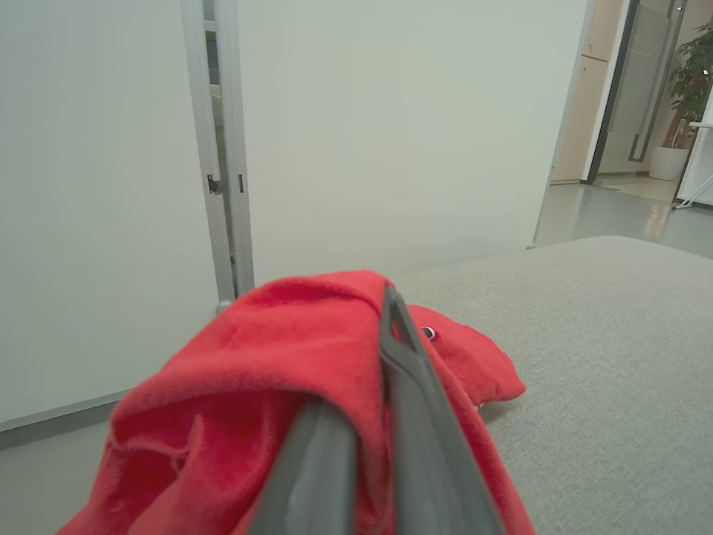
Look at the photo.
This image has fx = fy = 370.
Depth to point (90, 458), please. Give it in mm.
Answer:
655 millimeters
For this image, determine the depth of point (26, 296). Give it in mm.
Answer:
625 millimeters
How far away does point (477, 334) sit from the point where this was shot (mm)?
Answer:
363 millimeters
